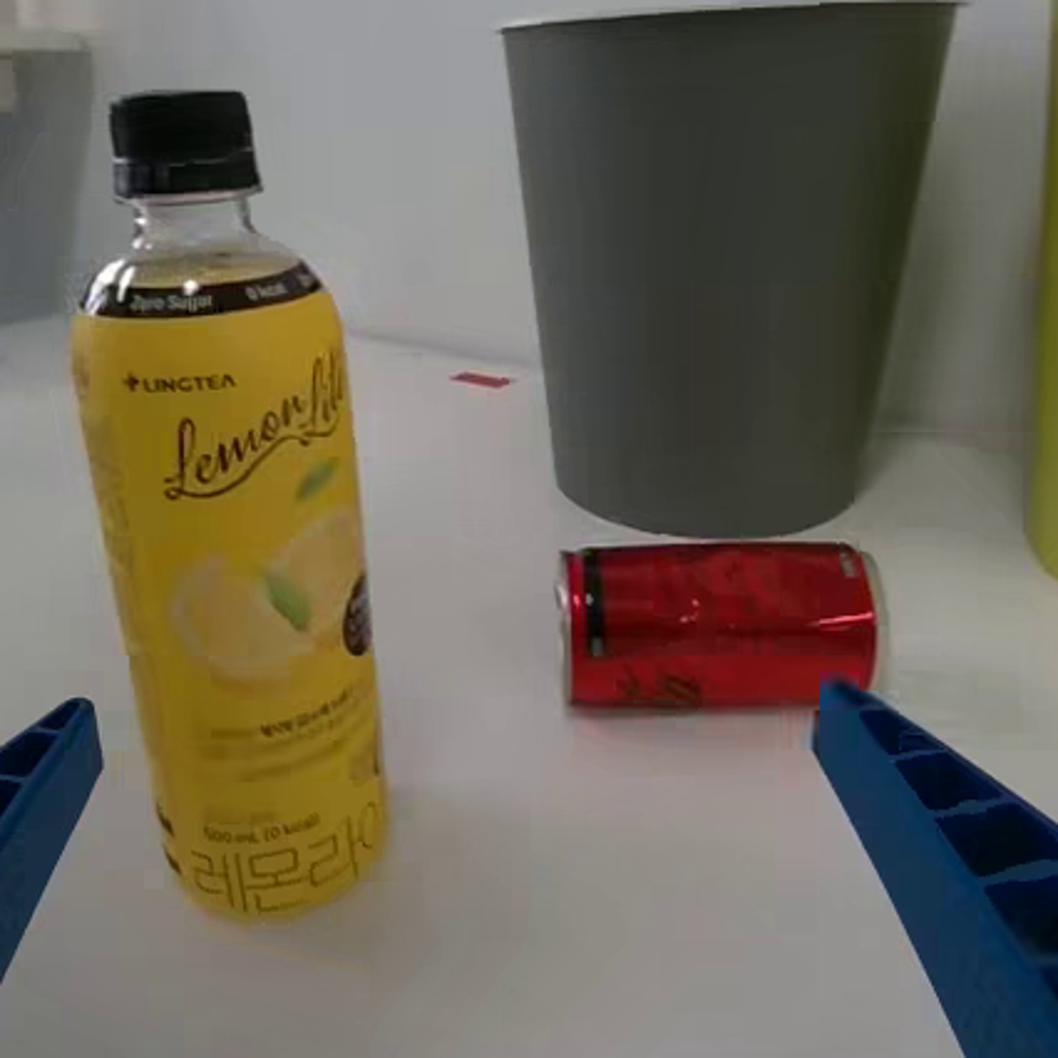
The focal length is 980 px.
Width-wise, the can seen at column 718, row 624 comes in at 5.6 centimetres.
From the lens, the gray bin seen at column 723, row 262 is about 39.9 centimetres away.
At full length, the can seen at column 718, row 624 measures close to 9.9 centimetres.
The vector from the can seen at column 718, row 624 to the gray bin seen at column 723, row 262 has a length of 16.0 centimetres.
